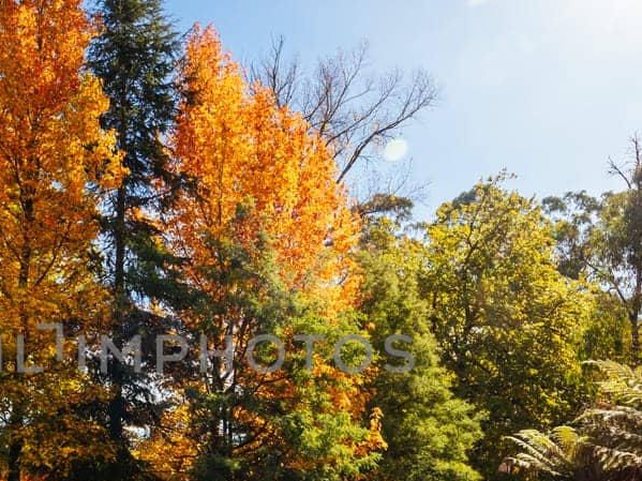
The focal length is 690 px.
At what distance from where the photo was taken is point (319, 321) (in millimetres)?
13298

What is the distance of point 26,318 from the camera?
11555 millimetres

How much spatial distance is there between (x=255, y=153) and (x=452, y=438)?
9281 mm

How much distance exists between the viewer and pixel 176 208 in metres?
16.8

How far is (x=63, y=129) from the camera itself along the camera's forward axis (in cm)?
1299

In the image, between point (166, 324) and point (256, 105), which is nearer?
point (166, 324)

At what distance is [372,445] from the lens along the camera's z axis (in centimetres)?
1660

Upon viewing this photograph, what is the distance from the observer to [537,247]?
26660mm

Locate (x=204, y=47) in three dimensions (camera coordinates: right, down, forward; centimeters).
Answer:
(-327, -495, 1883)

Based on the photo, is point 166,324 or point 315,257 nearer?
point 166,324

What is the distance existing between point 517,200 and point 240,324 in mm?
15731

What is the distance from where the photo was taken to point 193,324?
1344 cm

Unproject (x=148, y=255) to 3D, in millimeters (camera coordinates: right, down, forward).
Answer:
(-3506, 314, 13482)

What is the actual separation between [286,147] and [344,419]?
24.0 feet

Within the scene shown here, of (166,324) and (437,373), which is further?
(437,373)

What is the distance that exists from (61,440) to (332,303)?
23.9 ft

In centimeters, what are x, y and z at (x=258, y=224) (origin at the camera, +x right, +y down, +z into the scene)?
(-137, -26, 1412)

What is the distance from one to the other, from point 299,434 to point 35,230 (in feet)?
20.7

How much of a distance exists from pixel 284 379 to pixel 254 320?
126cm

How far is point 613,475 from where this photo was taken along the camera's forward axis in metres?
9.35

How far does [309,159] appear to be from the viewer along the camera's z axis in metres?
19.2
